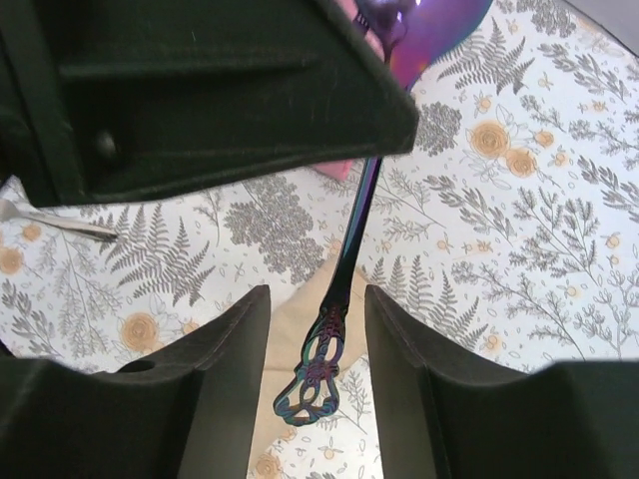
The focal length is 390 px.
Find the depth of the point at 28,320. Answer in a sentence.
The point at 28,320 appears at a camera distance of 423 mm.
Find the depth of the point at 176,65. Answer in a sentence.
The point at 176,65 appears at a camera distance of 68 mm.
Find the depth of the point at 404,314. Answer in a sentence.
The point at 404,314 appears at a camera distance of 109 mm.
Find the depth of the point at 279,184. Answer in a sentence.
The point at 279,184 appears at a camera distance of 429 mm.
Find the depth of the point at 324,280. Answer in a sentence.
The point at 324,280 appears at a camera distance of 407 mm.
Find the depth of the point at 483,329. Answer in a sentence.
The point at 483,329 appears at a camera distance of 389 mm.
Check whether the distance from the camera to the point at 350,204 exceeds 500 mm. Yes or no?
no
